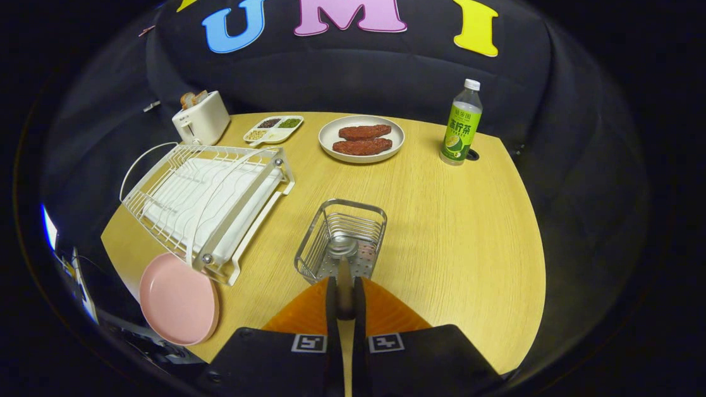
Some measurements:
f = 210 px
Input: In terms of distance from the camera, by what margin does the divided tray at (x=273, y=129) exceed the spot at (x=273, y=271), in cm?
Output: 25.2
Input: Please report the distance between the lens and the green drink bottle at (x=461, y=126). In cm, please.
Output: 33.5
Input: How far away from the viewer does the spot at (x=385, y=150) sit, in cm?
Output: 43.2
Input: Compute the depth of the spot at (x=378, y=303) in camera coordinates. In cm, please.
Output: 10.3
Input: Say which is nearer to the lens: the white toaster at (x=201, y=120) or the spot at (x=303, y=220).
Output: spot at (x=303, y=220)
